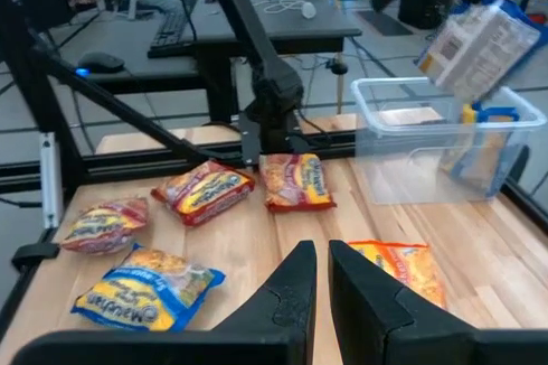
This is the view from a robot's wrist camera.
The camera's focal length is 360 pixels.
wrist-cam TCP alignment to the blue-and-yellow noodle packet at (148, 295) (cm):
left: 17.1, down: 19.8
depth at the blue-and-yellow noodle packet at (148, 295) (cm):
41.0
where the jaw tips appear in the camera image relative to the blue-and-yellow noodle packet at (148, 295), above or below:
above
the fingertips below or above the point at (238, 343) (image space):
above
